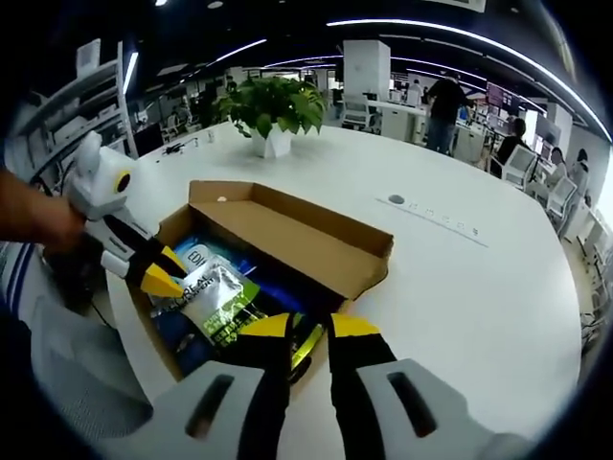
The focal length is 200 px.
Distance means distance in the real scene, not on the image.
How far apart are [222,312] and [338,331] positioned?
134mm

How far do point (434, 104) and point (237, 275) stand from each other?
9.050ft

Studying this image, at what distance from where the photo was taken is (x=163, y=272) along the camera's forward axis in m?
0.17

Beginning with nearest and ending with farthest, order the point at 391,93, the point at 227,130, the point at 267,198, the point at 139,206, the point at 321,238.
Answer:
the point at 321,238 → the point at 267,198 → the point at 139,206 → the point at 227,130 → the point at 391,93

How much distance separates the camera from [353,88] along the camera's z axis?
4.39 metres

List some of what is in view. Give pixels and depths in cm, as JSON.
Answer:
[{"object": "potted green plant", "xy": [273, 110], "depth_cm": 53.3}, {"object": "blue wipes pack", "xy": [198, 255], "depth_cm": 27.3}, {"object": "round white table", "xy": [460, 287], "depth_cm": 24.7}, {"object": "brown cardboard shoe box", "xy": [369, 259], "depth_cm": 28.0}]

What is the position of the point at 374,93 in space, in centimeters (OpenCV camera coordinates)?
(170.1, -338.7, 412.9)

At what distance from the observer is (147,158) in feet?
3.31

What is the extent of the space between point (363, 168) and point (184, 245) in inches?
20.61

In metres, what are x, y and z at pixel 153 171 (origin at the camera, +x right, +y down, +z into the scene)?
(-0.750, -0.271, 0.752)

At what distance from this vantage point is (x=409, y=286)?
265 mm

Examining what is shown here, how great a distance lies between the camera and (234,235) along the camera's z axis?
0.24 metres

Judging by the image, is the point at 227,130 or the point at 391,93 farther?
the point at 391,93

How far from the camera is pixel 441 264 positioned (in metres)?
0.29

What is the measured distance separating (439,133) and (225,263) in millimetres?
2763

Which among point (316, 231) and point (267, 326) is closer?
point (267, 326)

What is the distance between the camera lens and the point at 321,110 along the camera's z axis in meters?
0.66

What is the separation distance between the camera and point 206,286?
0.650ft
